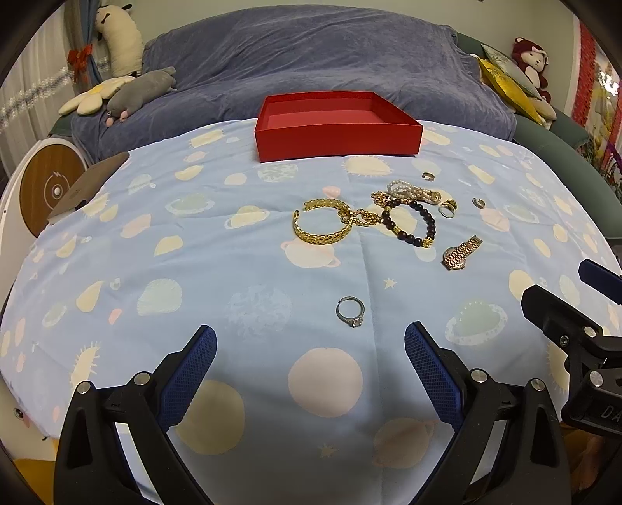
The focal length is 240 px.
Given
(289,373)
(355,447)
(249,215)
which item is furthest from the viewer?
(249,215)

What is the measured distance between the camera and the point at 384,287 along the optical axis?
183 millimetres

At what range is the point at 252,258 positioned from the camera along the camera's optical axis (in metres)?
0.203

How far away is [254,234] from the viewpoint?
22.2cm

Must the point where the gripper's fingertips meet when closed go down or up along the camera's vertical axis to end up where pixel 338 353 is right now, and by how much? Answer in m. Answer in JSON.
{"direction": "down", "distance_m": 0.026}

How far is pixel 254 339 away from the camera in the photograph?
157 mm

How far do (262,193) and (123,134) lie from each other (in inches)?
40.68

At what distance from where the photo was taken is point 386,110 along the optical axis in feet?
1.291

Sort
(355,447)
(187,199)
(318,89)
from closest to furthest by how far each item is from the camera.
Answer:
(355,447) → (187,199) → (318,89)

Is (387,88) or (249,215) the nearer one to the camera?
(249,215)

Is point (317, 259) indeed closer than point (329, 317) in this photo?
No

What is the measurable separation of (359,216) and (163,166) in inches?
13.22

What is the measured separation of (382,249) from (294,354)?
0.388ft

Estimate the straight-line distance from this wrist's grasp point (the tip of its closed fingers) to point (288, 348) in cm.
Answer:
3.7

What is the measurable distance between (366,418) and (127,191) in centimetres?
42.5

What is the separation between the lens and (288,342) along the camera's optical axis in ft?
0.514

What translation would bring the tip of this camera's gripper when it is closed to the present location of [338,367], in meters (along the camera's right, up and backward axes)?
(0.017, -0.034, -0.014)

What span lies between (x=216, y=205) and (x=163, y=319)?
5.55 inches

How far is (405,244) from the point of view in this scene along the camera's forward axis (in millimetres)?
211

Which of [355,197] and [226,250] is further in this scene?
[355,197]

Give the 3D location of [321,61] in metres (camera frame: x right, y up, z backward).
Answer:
(0.044, 1.005, -0.904)

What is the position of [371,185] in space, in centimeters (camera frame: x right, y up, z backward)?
(7.0, 9.0, -27.1)

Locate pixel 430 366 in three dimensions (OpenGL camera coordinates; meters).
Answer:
(0.049, -0.044, -0.085)

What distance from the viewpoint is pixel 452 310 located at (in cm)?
16.6

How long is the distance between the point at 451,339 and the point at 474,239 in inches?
4.88

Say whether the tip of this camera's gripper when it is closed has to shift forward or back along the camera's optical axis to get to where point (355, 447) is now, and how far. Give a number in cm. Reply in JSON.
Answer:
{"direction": "back", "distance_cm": 2.1}

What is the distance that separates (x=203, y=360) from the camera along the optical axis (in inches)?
3.84
